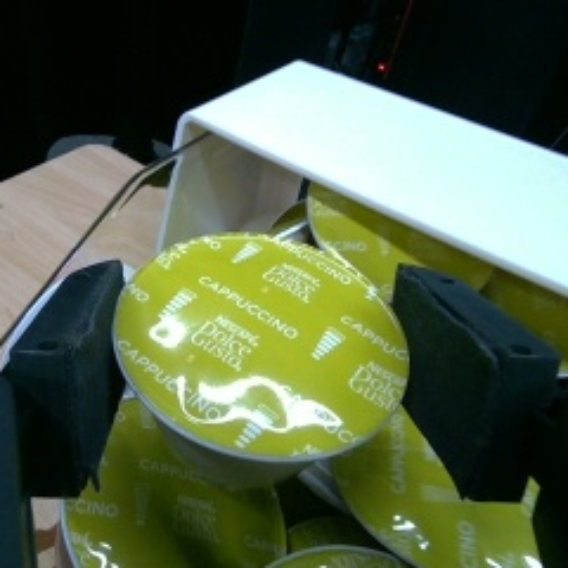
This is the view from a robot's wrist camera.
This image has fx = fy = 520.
Tell me the width of the yellow-green patterned foil lid at (261, 344) in the real world.
A) 1.9 in
B) 4.2 in
C) 2.8 in
A
What's the camera depth reading for the yellow-green patterned foil lid at (261, 344)?
A) 1.2 in
B) 5.4 in
C) 2.0 in
D) 3.3 in
D
